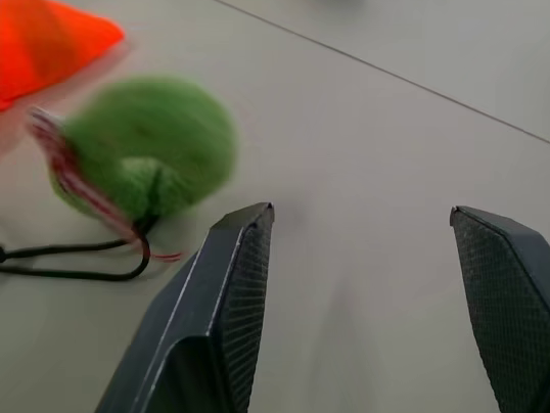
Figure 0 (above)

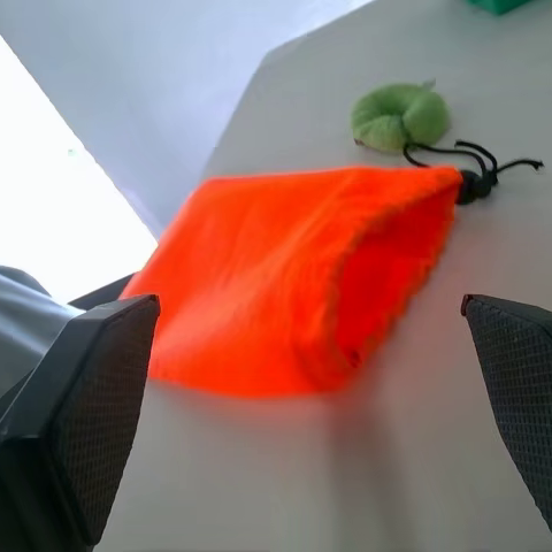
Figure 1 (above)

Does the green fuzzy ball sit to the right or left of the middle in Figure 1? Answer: right
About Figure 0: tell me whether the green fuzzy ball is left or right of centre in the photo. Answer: left
